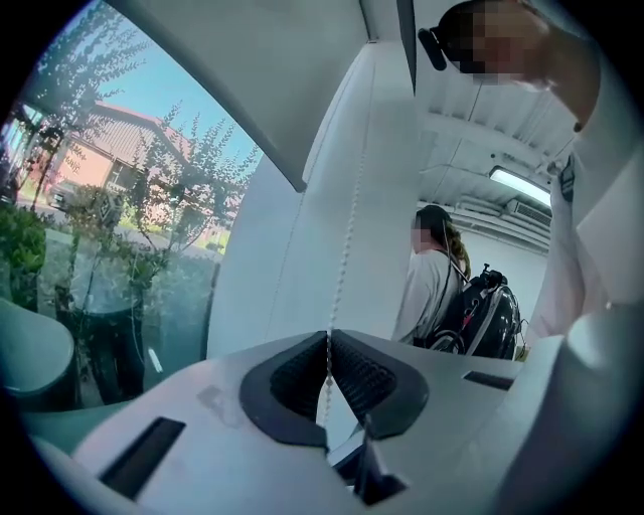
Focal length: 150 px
lens-to-spot at [442, 149] distance ... 1.33 meters
closer to viewer the spot at [413, 361] vs the spot at [450, 149] ... the spot at [413, 361]
distance camera to the spot at [457, 181] ... 1.68 meters
